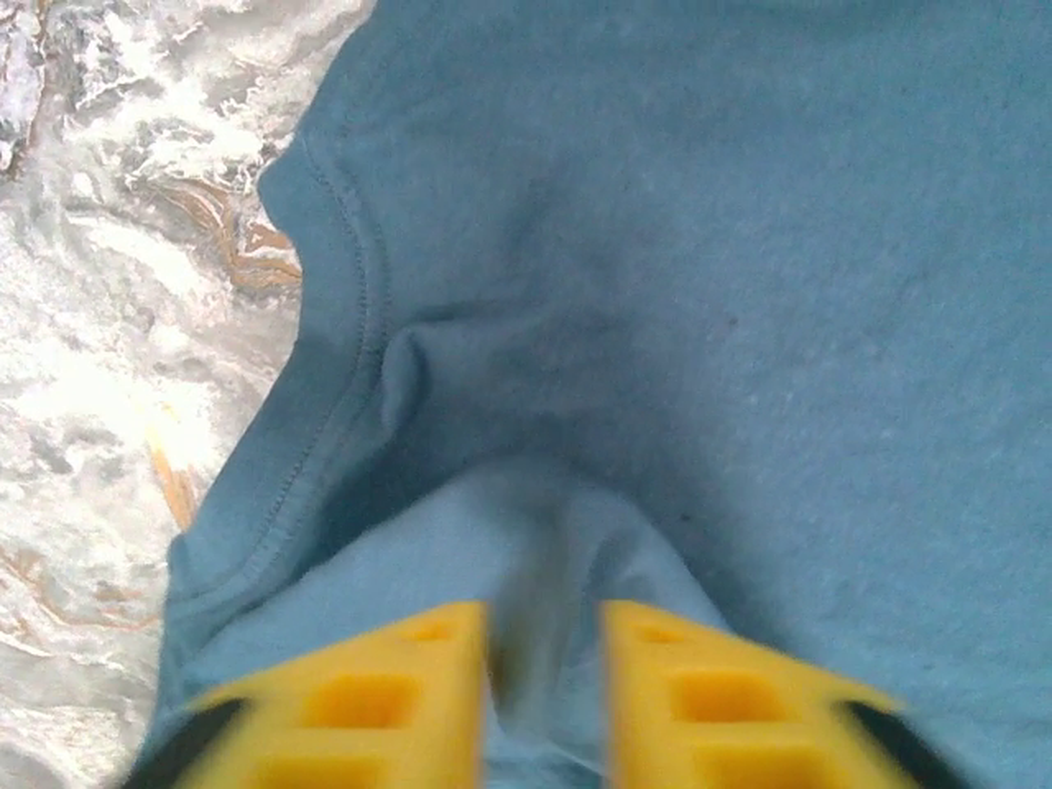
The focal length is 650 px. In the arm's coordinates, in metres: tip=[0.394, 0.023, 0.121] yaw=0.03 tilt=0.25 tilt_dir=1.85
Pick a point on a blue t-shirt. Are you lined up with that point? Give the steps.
Blue t-shirt: at (691, 280)
Where the gripper would land: (565, 446)
Gap right in the image ≈ 0.034 m
Gap up in the image ≈ 0.048 m
Image right, in the arm's axes = (cos(yaw), sin(yaw)) = (cos(0.03), sin(0.03)) = (1.000, 0.030)
Image up, in the arm's axes = (-sin(yaw), cos(yaw)) = (-0.030, 1.000)
Move = gap right × image right + gap up × image up = 0.034 × (1.000, 0.030) + 0.048 × (-0.030, 1.000) = (0.033, 0.049) m
Target = tip + move = (0.394, 0.023) + (0.033, 0.049) = (0.427, 0.072) m
Length of the move = √(0.033² + 0.049²) = 0.059 m
Lined up (within 0.02 m)? 0.059 ≥ 0.02, so no
